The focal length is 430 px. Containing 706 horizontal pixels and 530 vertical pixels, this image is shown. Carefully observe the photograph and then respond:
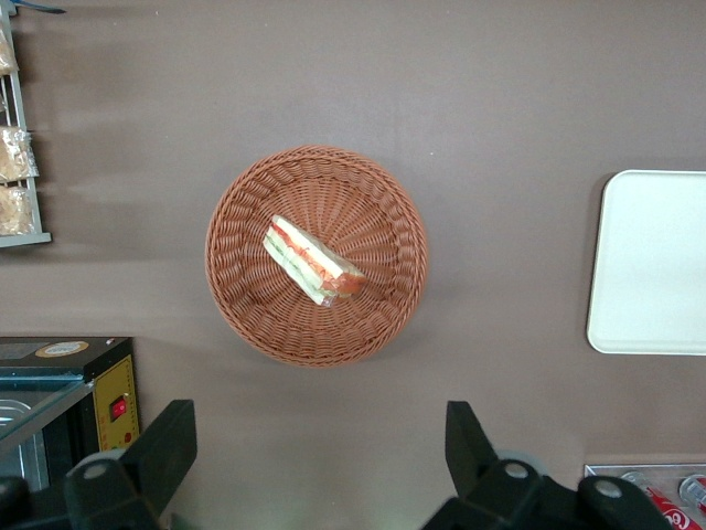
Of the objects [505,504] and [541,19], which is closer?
[505,504]

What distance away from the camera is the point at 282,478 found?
681mm

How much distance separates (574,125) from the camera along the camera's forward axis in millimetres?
582

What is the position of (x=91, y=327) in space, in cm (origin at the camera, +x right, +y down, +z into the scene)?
(-39.9, 8.5, 64.0)

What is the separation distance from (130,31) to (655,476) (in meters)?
1.009

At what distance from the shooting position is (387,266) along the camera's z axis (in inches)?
23.74

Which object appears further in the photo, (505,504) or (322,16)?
(322,16)

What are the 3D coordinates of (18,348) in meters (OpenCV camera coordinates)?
(-0.473, 0.108, 0.595)

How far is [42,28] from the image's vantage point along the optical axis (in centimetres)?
56.9

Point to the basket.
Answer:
(237, 297)

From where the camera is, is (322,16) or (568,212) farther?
(568,212)

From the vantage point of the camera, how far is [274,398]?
65.7cm

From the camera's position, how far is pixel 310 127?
586mm

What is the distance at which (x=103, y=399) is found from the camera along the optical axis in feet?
1.842

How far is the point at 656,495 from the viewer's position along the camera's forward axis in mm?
666

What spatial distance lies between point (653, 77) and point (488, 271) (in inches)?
13.21

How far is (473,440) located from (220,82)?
23.27 inches

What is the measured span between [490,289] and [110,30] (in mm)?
631
